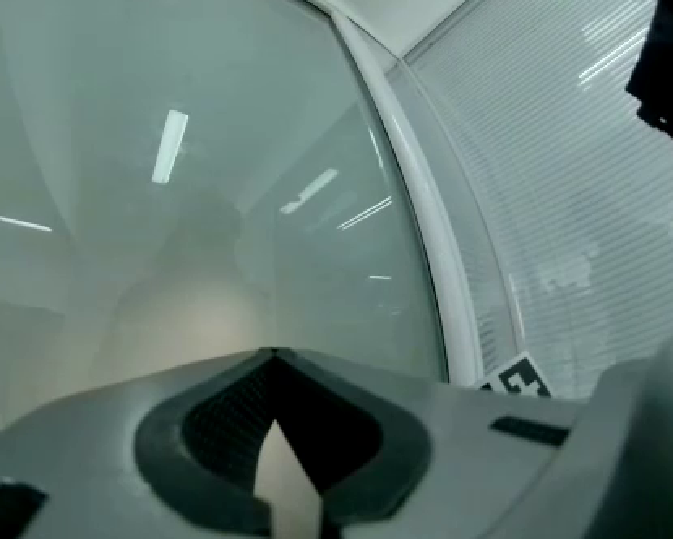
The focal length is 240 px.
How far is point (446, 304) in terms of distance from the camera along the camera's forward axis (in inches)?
16.94

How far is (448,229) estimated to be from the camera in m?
0.472

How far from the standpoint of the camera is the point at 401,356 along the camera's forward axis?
333 mm

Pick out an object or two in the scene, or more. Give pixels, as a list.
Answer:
- pane (119, 189)

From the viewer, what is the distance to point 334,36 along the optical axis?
64.5 centimetres

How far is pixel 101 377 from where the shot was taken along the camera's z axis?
148mm

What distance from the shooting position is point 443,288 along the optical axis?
0.436 meters

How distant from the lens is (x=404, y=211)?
48.8 centimetres
